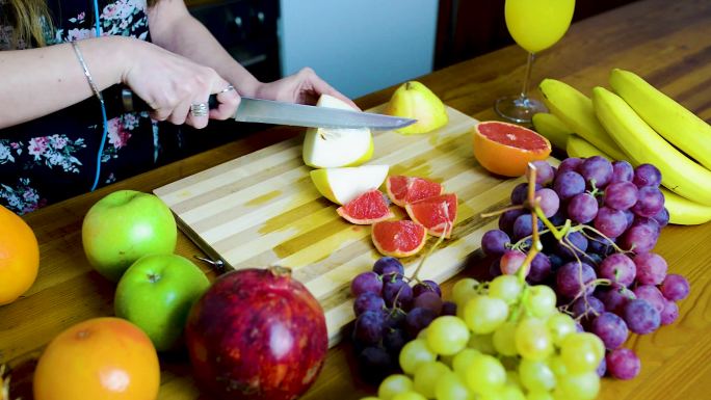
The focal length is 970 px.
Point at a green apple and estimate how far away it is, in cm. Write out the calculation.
Pixel: (160, 296)
Opposite edges: (142, 329), (180, 256)
Apparent size = sqrt((180 - 142)**2 + (329 - 256)**2) = 82 px
Actual size ~ 6.5 cm
Distance = focal length * actual size / apparent size = 970 * 6.5 / 82 = 76.9 cm
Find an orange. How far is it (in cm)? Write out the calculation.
Pixel: (507, 148)
Opposite edges: (474, 142), (550, 153)
Apparent size = sqrt((550 - 474)**2 + (153 - 142)**2) = 77 px
Actual size ~ 7.7 cm
Distance = focal length * actual size / apparent size = 970 * 7.7 / 77 = 97.0 cm
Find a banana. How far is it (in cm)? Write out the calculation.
Pixel: (577, 114)
Opposite edges: (543, 80), (622, 159)
Apparent size = sqrt((622 - 543)**2 + (159 - 80)**2) = 112 px
Actual size ~ 11.5 cm
Distance = focal length * actual size / apparent size = 970 * 11.5 / 112 = 99.6 cm
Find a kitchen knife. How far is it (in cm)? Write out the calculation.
Pixel: (289, 113)
Opposite edges: (121, 99), (414, 122)
Apparent size = sqrt((414 - 121)**2 + (122 - 99)**2) = 294 px
Actual size ~ 29.6 cm
Distance = focal length * actual size / apparent size = 970 * 29.6 / 294 = 97.7 cm
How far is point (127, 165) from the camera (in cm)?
111.4
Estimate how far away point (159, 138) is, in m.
1.152
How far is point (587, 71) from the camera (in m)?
1.221
